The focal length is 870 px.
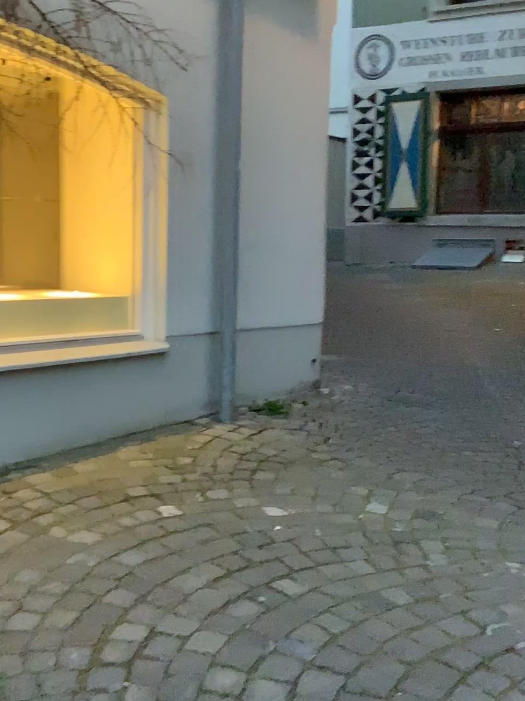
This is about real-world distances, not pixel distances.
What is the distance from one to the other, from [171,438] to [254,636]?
1731mm

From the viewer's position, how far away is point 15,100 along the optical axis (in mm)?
3386

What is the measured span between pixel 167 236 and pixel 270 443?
3.60 feet

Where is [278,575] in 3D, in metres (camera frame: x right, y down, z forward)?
(0.05, 0.69, 2.69)

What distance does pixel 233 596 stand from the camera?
8.34ft

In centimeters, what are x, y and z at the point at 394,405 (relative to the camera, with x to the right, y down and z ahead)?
(71, 30, 475)

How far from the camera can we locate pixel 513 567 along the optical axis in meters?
2.85

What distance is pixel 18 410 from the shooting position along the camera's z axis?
359cm

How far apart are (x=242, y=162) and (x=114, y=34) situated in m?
1.05

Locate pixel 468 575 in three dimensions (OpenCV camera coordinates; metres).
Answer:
(0.65, 0.71, 2.77)

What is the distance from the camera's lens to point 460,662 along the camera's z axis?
2248mm

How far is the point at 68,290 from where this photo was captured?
14.3 ft

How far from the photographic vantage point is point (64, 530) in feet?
9.60

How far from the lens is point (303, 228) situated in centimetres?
497

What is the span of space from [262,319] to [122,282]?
2.66 ft

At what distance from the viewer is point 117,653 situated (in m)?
2.21
